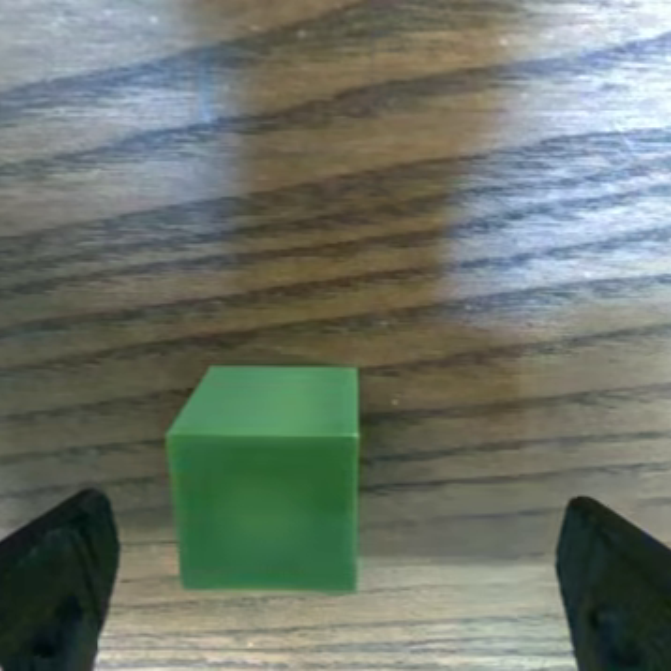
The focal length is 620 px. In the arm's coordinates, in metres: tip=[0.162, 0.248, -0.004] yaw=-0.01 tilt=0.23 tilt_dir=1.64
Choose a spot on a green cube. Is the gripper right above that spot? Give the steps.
Green cube: at (265, 477)
Spot straight below the gripper: (336, 528)
Gap right in the image ≈ -0.010 m
Gap up in the image ≈ 0.014 m
Image right, in the arm's axes = (cos(yaw), sin(yaw)) = (cos(-0.01), sin(-0.01)) = (1.000, -0.010)
Image up, in the arm's axes = (-sin(yaw), cos(yaw)) = (0.010, 1.000)
Move = gap right · image right + gap up · image up = -0.010 · (1.000, -0.010) + 0.014 · (0.010, 1.000) = (-0.010, 0.014) m
Target = tip + move = (0.162, 0.248) + (-0.010, 0.014) = (0.152, 0.262) m
Length of the move = √((-0.010)² + 0.014²) = 0.017 m
Lined up (within 0.02 m)? 0.017 < 0.02, so yes
